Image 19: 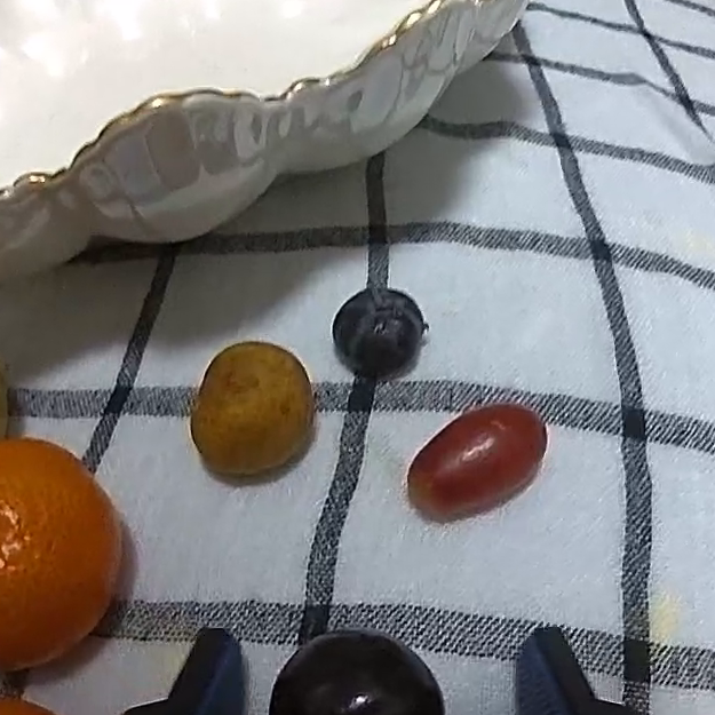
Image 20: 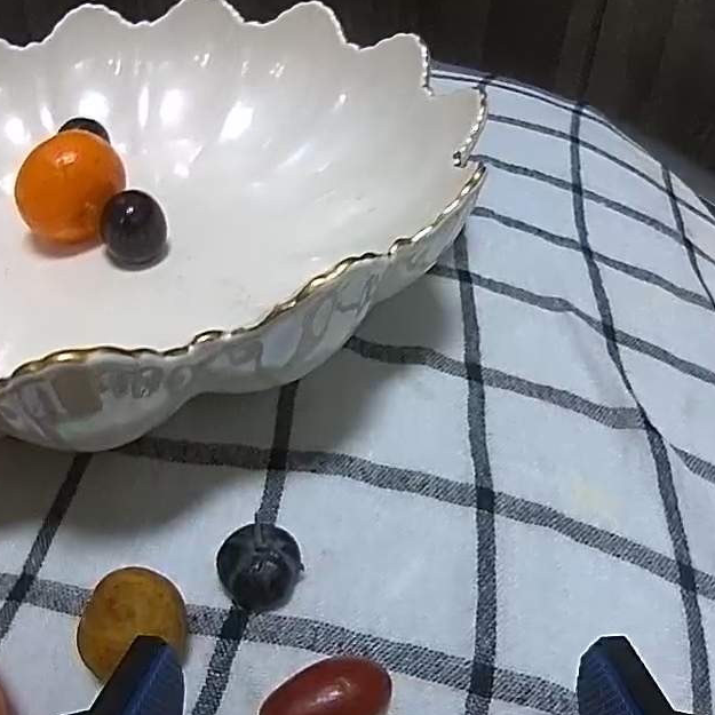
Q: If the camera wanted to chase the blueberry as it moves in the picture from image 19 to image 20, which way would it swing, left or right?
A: left
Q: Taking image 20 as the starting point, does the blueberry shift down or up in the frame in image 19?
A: up
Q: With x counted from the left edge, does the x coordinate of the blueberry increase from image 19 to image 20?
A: no
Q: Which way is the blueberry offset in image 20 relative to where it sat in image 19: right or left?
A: left
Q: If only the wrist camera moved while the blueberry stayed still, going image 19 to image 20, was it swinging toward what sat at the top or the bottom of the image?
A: the top
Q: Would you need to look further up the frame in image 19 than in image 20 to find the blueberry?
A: yes
